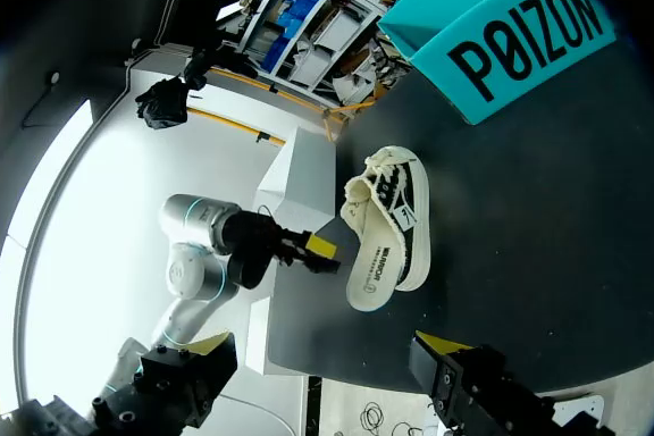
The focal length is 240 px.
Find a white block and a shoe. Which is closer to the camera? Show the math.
White block: pixel (302, 170), depth ≈ 59.3 cm
Shoe: pixel (390, 227), depth ≈ 32.5 cm
Depths: 32.5 < 59.3
Closer: shoe
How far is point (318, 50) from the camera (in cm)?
158.1
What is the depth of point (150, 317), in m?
1.21
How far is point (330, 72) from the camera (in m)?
2.09
